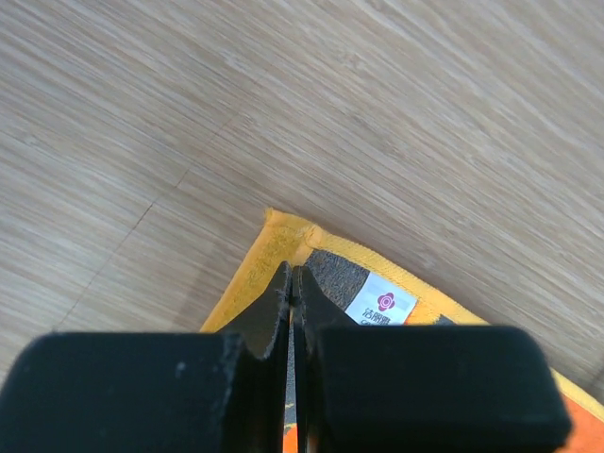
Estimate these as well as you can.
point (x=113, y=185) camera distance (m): 0.186
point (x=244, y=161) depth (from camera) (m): 0.196
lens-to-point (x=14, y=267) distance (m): 0.182
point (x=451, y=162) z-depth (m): 0.218
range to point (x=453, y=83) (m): 0.212
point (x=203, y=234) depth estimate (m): 0.197
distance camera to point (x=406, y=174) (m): 0.214
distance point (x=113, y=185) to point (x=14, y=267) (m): 0.063
